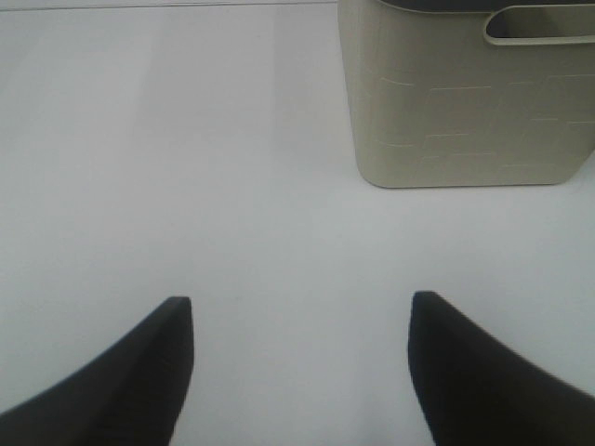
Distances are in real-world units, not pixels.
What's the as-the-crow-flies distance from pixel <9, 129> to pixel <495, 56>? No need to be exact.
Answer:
roughly 0.50 meters
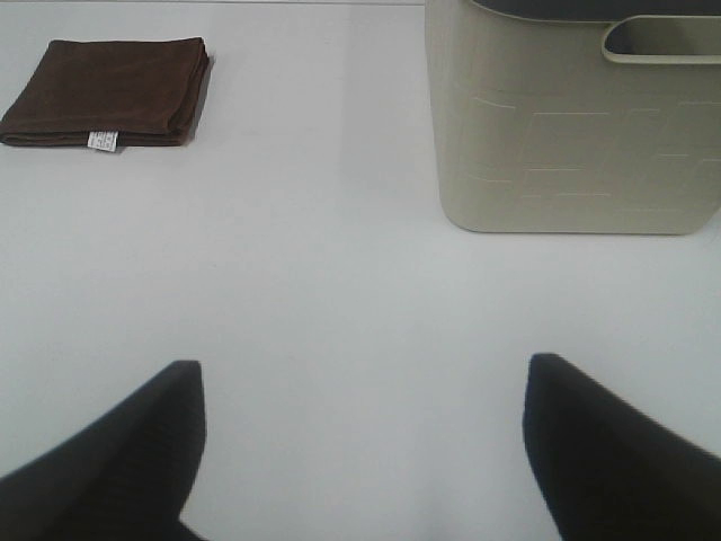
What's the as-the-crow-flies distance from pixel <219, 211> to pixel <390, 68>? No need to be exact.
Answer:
roughly 0.26 meters
